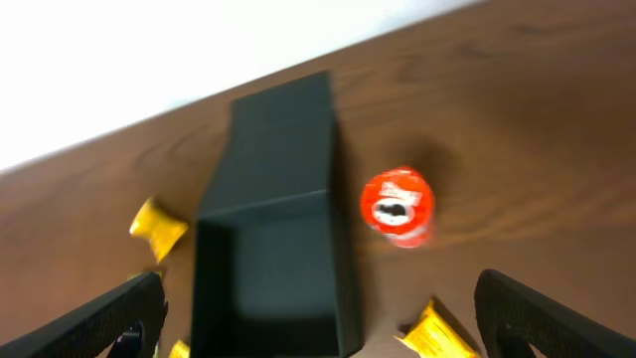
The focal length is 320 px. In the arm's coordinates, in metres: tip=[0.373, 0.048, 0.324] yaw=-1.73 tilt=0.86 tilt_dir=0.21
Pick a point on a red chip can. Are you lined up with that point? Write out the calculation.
Red chip can: at (396, 202)
Where the gripper would land if lowered straight down: (422, 297)
Error right in the image ≈ -0.008 m
Error up in the image ≈ 0.093 m
Image right, in the arm's axes = (cos(yaw), sin(yaw)) = (cos(-1.73), sin(-1.73)) = (-0.159, -0.987)
Image up, in the arm's axes = (-sin(yaw), cos(yaw)) = (0.987, -0.159)
Move = error right × image right + error up × image up = -0.008 × (-0.159, -0.987) + 0.093 × (0.987, -0.159) = (0.093, -0.007) m
New position = tip + move = (0.373, 0.048) + (0.093, -0.007) = (0.466, 0.041) m
Length of the move = √(0.093² + (-0.007)²) = 0.093 m
Lined up (within 0.02 m)? 0.093 ≥ 0.02, so no
